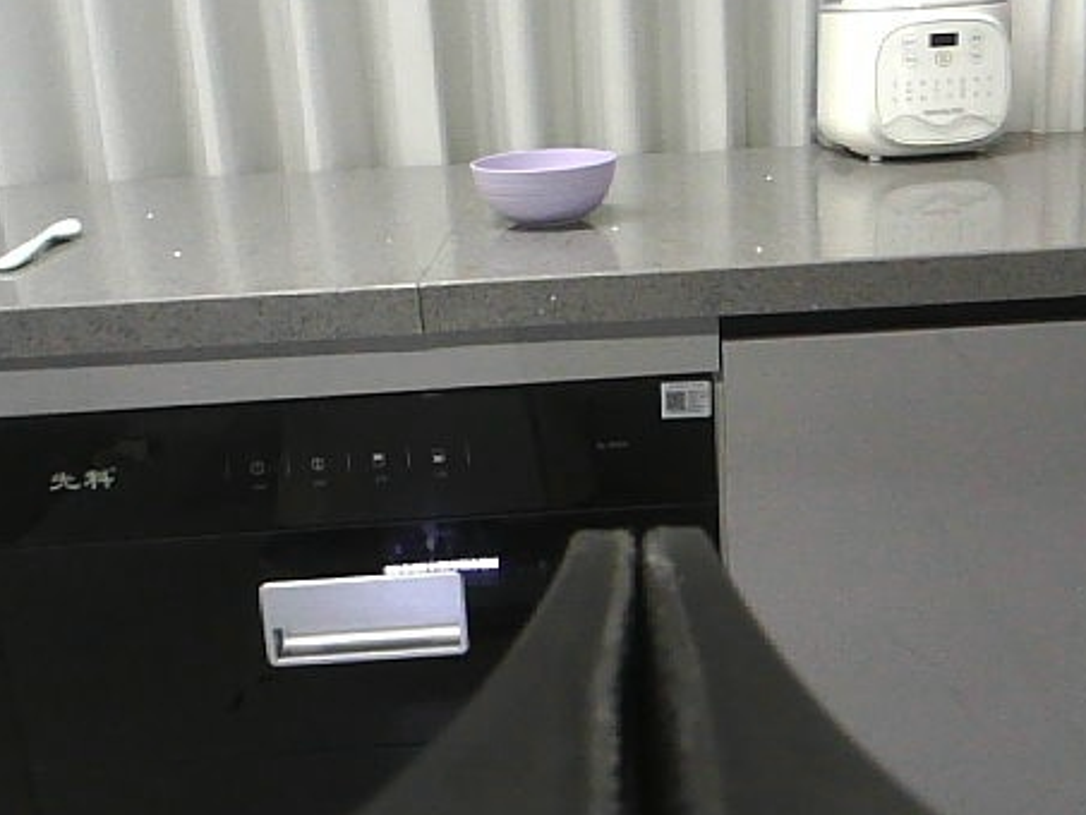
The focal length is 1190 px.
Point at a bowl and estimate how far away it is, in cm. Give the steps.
Position in the image: (538, 188)
Edges: (475, 186), (607, 186)
Size in pixels = 607 - 475 = 132 px
Physical size ~ 11.5 cm
Distance = focal length * physical size / size in pixels = 1190 * 11.5 / 132 = 103.7 cm
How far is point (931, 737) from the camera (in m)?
1.017
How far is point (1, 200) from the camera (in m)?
1.357
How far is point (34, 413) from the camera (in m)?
0.908
